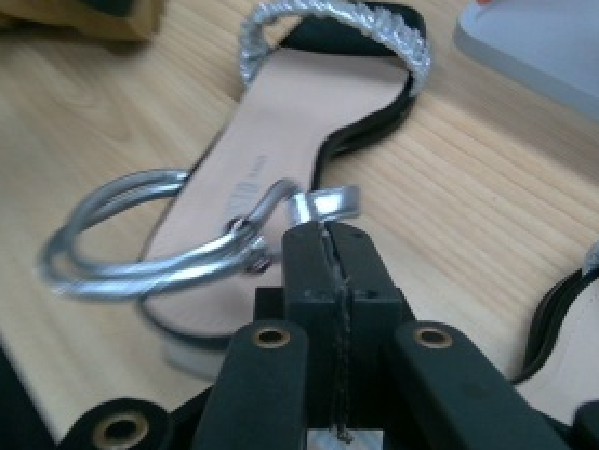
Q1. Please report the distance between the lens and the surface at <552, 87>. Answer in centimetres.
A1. 25.8

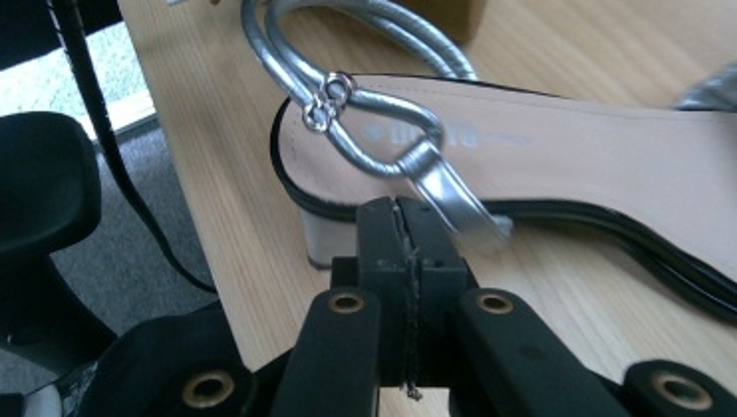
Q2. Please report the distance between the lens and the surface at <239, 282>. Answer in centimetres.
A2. 16.6

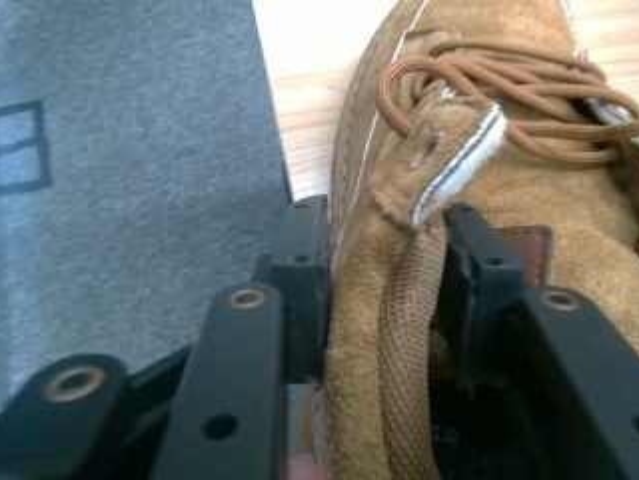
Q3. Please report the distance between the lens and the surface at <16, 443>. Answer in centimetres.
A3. 5.3

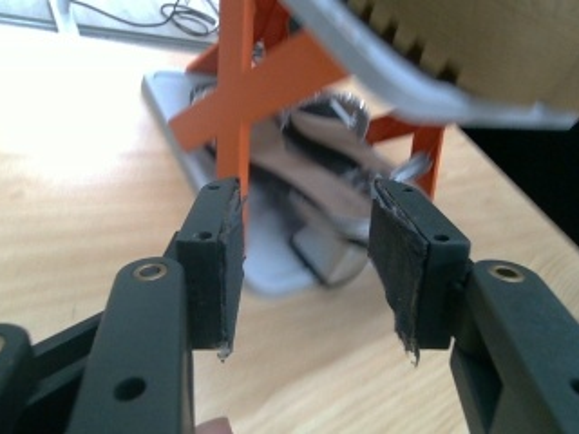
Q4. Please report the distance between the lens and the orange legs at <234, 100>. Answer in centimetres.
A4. 25.0

